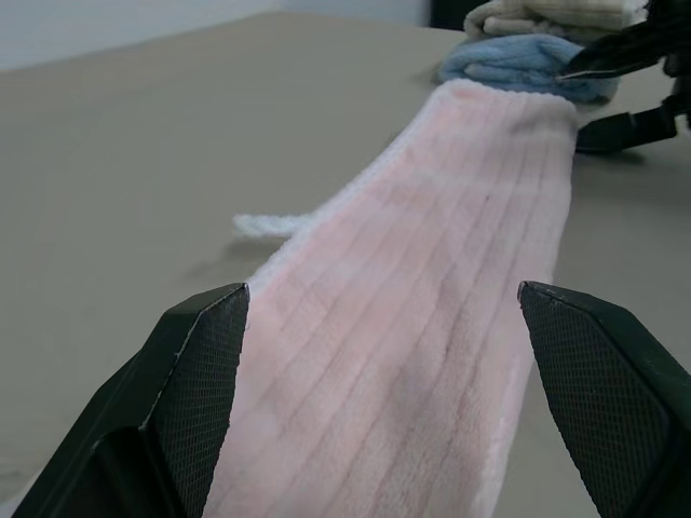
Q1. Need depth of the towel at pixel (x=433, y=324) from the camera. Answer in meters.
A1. 0.169 meters.

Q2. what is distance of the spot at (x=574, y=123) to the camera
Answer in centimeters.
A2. The depth is 32.9 centimeters.

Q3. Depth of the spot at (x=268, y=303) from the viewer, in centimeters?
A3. I'd say 17.9 centimeters.

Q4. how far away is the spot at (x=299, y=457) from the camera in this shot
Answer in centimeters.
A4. Depth: 12.8 centimeters.

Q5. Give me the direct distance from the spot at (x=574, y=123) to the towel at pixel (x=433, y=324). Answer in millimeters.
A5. They're about 254 millimeters apart.

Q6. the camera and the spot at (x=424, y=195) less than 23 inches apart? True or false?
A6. True

